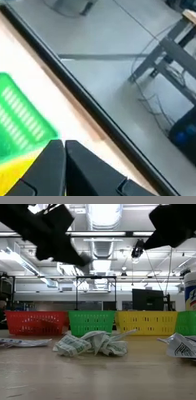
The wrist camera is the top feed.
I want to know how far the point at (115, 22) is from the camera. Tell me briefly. Close to 4.43 m.
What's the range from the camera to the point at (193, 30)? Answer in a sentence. It's roughly 3.21 m from the lens.
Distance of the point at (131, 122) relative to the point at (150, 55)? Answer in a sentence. I'd say 0.90 m.
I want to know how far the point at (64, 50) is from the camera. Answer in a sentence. That's 2.85 m.
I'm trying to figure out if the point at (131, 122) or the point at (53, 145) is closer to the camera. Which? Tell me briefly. the point at (53, 145)
